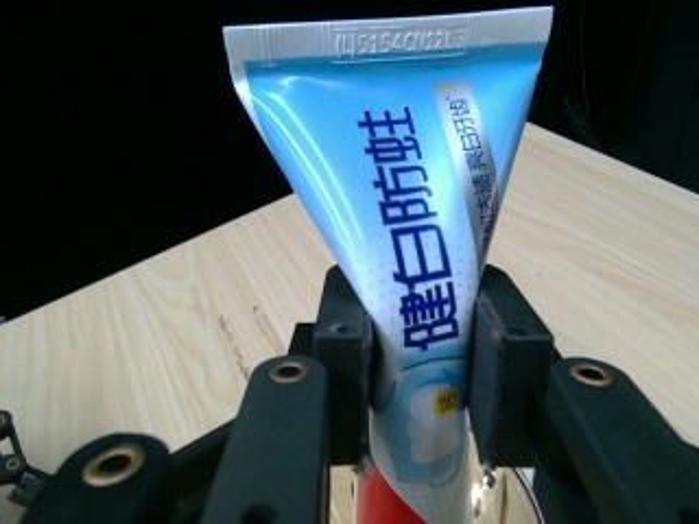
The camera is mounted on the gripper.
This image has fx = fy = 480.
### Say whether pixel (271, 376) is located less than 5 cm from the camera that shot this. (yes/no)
no

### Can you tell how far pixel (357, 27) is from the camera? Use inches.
The camera is 3.2 in from pixel (357, 27).

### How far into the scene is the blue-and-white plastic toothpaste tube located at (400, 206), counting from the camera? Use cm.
I'd say 8.1 cm.

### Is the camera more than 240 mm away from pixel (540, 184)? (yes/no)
yes

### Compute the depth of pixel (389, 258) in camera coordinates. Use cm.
Around 8.1 cm.

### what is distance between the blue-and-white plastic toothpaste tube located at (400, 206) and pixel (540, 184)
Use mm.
Somewhere around 337 mm.

